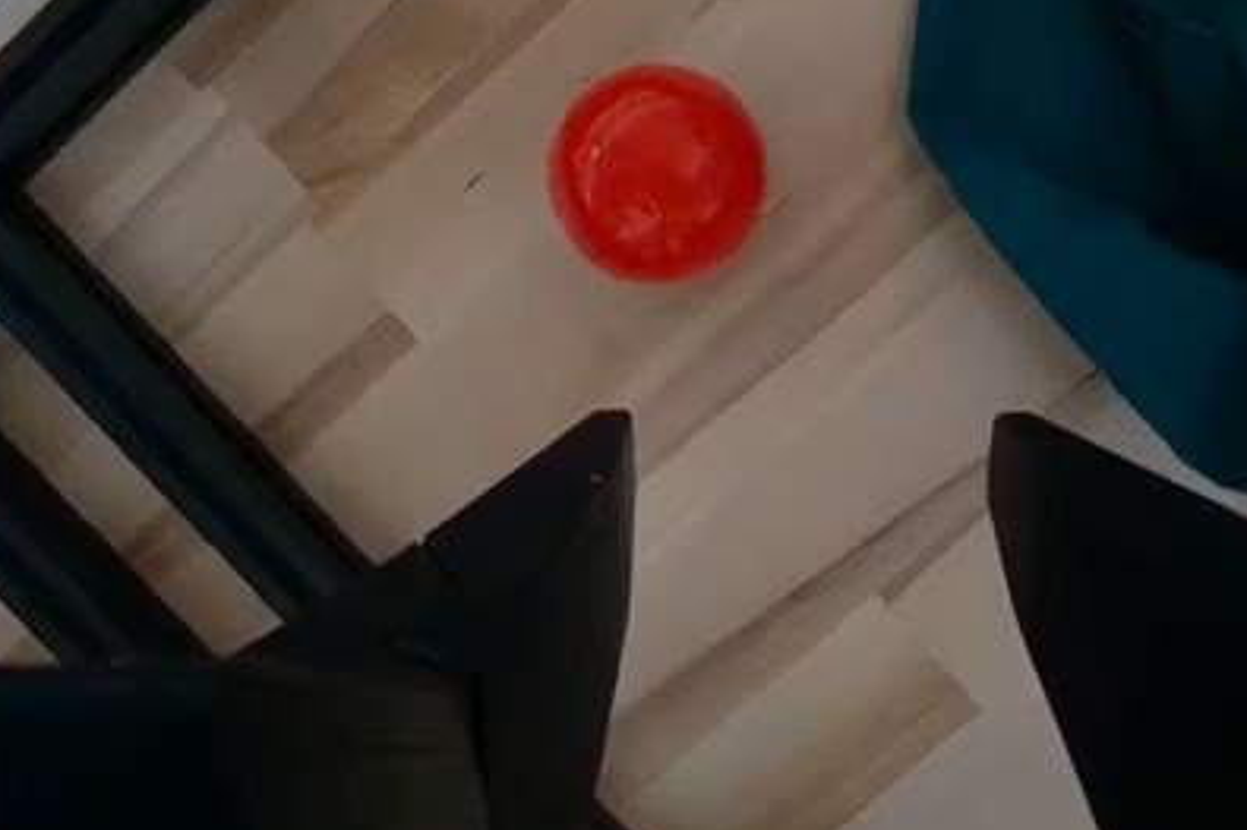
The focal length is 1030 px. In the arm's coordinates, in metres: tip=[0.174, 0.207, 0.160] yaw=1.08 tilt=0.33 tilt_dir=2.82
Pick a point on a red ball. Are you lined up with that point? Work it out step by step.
Red ball: at (658, 175)
Where the gripper would land: (799, 346)
Gap right in the image: about -0.035 m
Gap up in the image: about 0.044 m
Image right, in the arm's axes = (cos(yaw), sin(yaw)) = (cos(1.08), sin(1.08)) = (0.471, 0.882)
Image up, in the arm's axes = (-sin(yaw), cos(yaw)) = (-0.882, 0.471)
Move = gap right * image right + gap up * image up = -0.035 * (0.471, 0.882) + 0.044 * (-0.882, 0.471) = (-0.055, -0.010) m
Target = tip + move = (0.174, 0.207) + (-0.055, -0.010) = (0.119, 0.197) m
Distance to move = sqrt((-0.055)^2 + (-0.010)^2) = 0.056 m
Lined up (within 0.02 m)? 0.056 >= 0.02, so no
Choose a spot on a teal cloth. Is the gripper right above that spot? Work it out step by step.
Teal cloth: at (1223, 64)
Where the gripper would land: (799, 346)
Gap right in the image: about 0.103 m
Gap up in the image: about 0.072 m
Image right, in the arm's axes = (cos(yaw), sin(yaw)) = (cos(1.08), sin(1.08)) = (0.471, 0.882)
Image up, in the arm's axes = (-sin(yaw), cos(yaw)) = (-0.882, 0.471)
Move = gap right * image right + gap up * image up = 0.103 * (0.471, 0.882) + 0.072 * (-0.882, 0.471) = (-0.015, 0.125) m
Target = tip + move = (0.174, 0.207) + (-0.015, 0.125) = (0.159, 0.332) m
Distance to move = sqrt((-0.015)^2 + 0.125^2) = 0.126 m
Lined up (within 0.02 m)? 0.126 >= 0.02, so no
